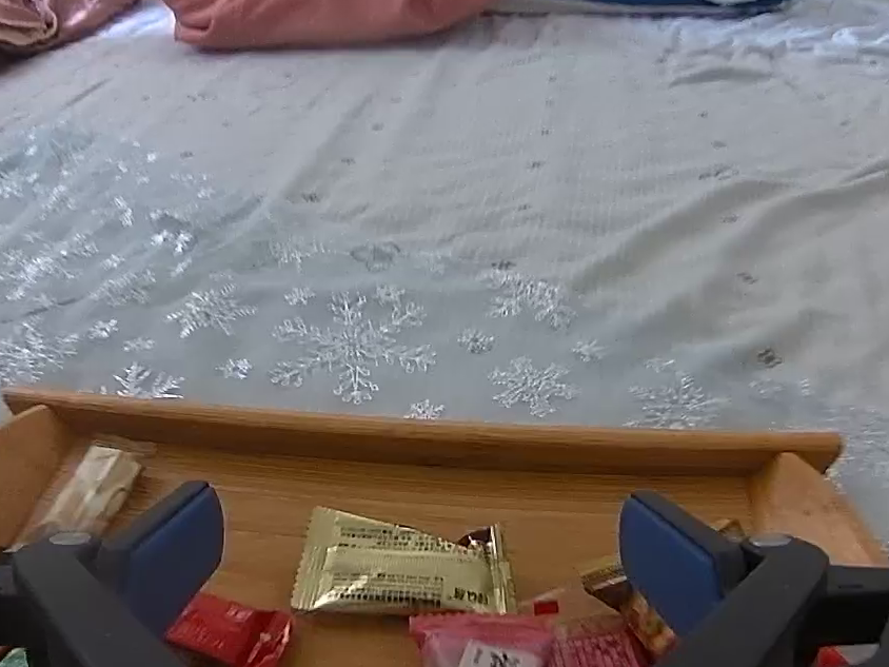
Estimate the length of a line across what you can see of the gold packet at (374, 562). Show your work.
True size ≈ 7.2 cm
Opposite edges: (300, 560), (509, 567)
Apparent size = √((509 - 300)² + (567 - 560)²) = 209 px
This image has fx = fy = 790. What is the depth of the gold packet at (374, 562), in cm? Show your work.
Distance = focal length · true size / apparent size = 790 · 7.2 / 209 = 27.2 cm
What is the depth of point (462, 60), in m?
0.882
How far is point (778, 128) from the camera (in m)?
0.670
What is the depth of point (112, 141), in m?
0.710
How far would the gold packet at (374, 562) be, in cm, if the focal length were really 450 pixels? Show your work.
Distance = focal length · true size / apparent size = 450 · 7.2 / 209 = 15.5 cm
